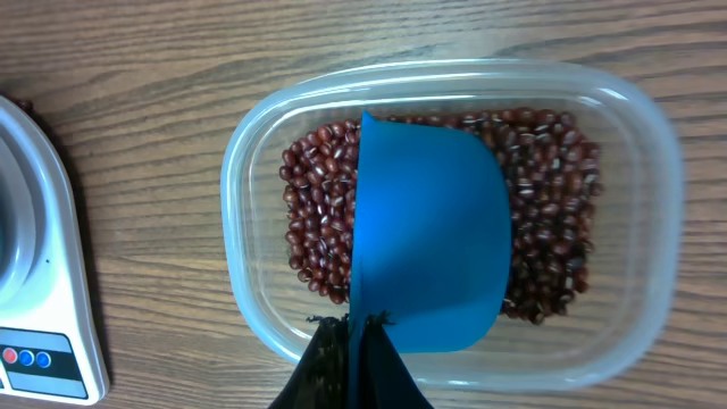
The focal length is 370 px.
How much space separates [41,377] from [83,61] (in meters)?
0.219

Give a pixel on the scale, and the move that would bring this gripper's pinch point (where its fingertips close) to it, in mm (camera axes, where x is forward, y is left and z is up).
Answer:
(57, 261), offset (134, 190, -2)

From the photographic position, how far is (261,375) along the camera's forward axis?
0.795ft

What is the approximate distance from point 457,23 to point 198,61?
5.71 inches

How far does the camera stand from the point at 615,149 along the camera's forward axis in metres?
0.179

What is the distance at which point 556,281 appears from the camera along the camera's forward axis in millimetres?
155

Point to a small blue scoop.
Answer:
(432,250)

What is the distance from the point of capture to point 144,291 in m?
0.248

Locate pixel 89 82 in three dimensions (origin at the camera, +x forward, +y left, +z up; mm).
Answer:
(227, 169, 75)

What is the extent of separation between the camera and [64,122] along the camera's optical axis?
0.235m

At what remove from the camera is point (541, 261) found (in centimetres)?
15.6

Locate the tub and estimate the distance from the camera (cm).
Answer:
(244, 149), 14.0 cm

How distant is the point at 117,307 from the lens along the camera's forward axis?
25.4cm

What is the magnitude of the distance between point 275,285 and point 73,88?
17.8 cm

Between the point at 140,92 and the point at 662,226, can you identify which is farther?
the point at 140,92

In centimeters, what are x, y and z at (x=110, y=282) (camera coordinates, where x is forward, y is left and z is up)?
(25.2, 17.2, -5.5)

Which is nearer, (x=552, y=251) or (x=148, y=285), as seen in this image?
(x=552, y=251)

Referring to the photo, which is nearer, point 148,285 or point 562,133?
point 562,133

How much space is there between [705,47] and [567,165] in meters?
0.094

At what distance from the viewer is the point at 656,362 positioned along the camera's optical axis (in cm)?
19.4
